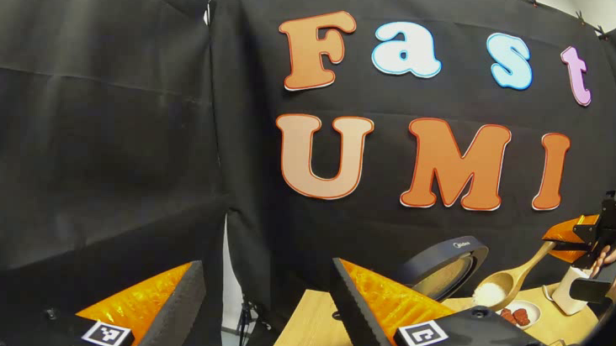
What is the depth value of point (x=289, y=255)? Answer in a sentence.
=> From the viewpoint of this photo, point (x=289, y=255) is 0.924 meters away.
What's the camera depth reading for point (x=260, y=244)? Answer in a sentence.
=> In this image, the depth of point (x=260, y=244) is roughly 0.956 meters.
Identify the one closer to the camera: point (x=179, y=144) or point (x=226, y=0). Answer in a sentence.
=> When point (x=179, y=144) and point (x=226, y=0) are compared by distance to the camera, the closer is point (x=179, y=144).
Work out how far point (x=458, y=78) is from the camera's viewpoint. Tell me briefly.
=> Looking through the camera, point (x=458, y=78) is about 0.688 meters away.
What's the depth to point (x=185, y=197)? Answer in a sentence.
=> From the look of it, point (x=185, y=197) is 0.698 meters from the camera.
